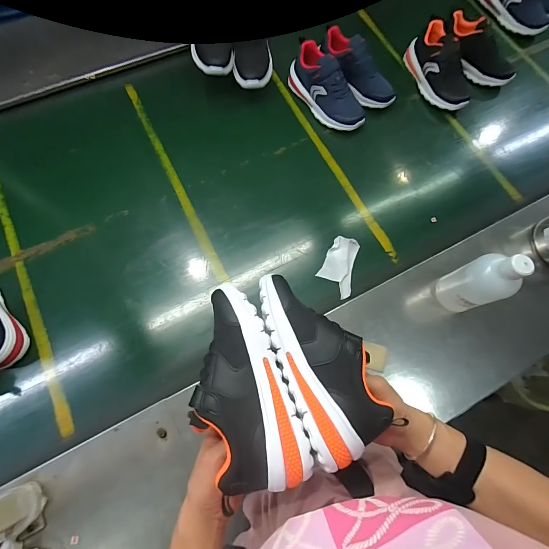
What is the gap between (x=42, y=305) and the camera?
2.030 ft

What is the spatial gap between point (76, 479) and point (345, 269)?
604 mm

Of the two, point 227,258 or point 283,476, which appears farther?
point 227,258

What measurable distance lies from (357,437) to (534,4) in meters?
1.249

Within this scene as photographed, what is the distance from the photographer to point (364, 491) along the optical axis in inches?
14.20

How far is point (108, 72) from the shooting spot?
80.7 cm

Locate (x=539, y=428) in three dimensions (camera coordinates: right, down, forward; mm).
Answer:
(1051, 613, 1244)

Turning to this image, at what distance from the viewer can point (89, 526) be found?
489 millimetres

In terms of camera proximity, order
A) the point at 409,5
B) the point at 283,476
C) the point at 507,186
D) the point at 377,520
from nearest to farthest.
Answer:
the point at 377,520
the point at 283,476
the point at 507,186
the point at 409,5

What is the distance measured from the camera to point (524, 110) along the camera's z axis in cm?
89.9

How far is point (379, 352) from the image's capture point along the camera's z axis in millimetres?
574

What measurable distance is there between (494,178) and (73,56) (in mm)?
1101

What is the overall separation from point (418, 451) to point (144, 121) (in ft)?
2.827

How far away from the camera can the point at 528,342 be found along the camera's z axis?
0.617 m

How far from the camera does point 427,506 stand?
262 millimetres

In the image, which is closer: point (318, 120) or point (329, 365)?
point (329, 365)

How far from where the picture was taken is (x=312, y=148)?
0.757 meters

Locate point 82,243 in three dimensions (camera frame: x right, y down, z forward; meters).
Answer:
(-0.406, -0.065, 0.662)

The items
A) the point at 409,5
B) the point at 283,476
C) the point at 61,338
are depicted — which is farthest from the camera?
the point at 409,5

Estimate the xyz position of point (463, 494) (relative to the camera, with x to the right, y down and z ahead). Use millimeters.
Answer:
(208, 241, 344)

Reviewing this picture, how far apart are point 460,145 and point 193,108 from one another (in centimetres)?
69.0

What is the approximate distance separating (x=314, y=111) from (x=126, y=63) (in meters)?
0.507

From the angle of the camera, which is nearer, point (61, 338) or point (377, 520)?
point (377, 520)
